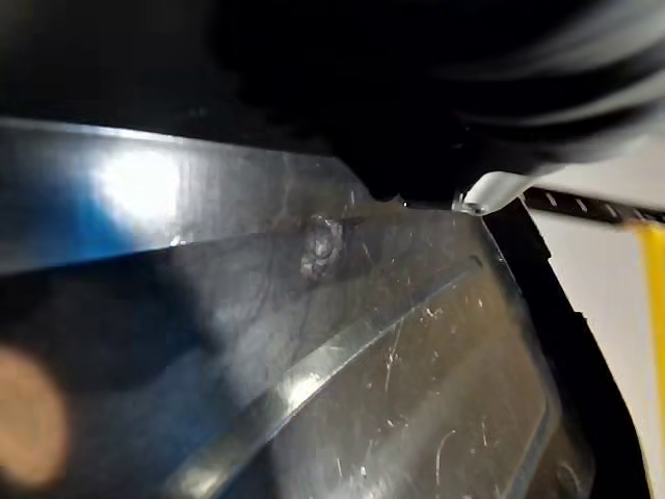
1. If I'm looking through this camera, how far away is the spot at (234, 477)? Use centimetres.
about 6.0 cm
2. Estimate the real-world distance between the spot at (130, 404) and the housing at (394, 355). Use centimetres.
about 7.2 cm
3. In this picture, how far from the camera is the spot at (351, 201)? Use centimetres.
about 9.9 cm
4. Give me the difference in range between the housing at (394, 355) and the spot at (241, 81), the first being farther. Use centimetres.
about 4.3 cm
